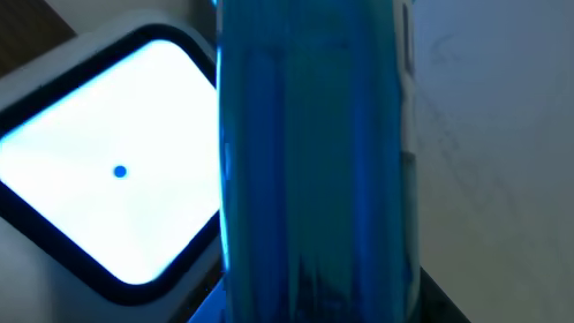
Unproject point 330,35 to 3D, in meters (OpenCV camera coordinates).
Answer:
(0.007, -0.020, 0.060)

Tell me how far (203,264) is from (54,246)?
4.6 centimetres

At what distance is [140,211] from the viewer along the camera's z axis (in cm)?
12.9

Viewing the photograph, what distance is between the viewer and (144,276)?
126mm

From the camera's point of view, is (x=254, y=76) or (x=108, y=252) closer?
(x=254, y=76)

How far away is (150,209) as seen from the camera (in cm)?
13.1

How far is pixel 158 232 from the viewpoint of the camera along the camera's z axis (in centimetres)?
13.1

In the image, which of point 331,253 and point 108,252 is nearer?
point 331,253

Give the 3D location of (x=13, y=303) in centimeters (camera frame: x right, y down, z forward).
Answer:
(-7.4, 3.9, 10.6)

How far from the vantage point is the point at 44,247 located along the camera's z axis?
4.43 inches

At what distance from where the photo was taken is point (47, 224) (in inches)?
4.50

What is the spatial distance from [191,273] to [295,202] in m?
0.089

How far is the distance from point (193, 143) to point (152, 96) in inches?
0.87

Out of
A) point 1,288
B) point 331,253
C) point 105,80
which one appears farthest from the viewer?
point 105,80

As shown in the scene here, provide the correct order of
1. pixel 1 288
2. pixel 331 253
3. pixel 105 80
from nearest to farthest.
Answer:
pixel 331 253 → pixel 1 288 → pixel 105 80

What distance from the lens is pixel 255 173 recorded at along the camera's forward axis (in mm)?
60

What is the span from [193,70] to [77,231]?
2.86 inches

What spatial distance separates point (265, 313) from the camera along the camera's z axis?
0.195ft

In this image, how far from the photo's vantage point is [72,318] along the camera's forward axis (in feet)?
0.371

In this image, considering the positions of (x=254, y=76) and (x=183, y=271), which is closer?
(x=254, y=76)

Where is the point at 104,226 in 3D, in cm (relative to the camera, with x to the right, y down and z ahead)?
(-5.8, 2.1, 12.2)

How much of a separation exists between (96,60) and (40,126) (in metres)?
0.029
